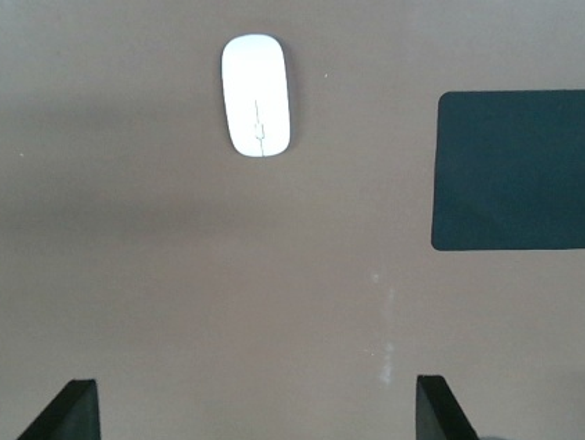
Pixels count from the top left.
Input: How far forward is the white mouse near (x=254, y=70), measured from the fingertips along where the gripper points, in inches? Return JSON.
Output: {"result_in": 13.2}
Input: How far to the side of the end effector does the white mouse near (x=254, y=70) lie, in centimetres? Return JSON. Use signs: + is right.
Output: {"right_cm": -2.6}
